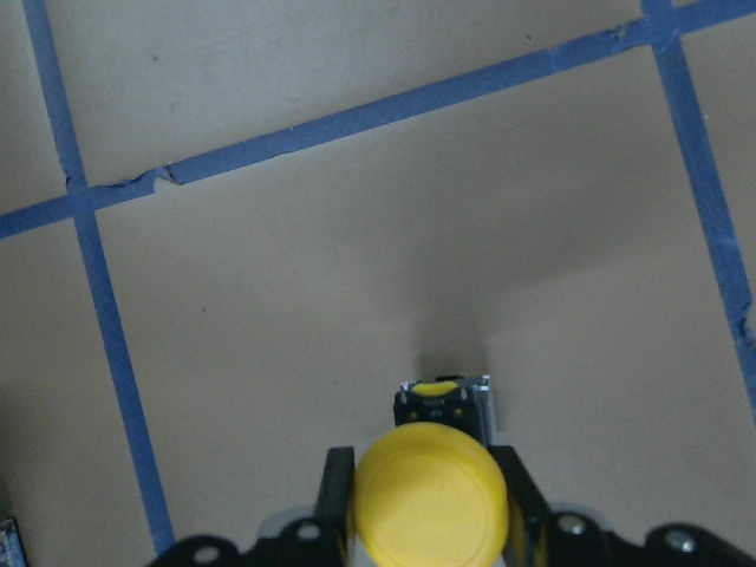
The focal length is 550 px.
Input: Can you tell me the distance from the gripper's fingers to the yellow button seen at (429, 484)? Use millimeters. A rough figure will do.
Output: 26 mm
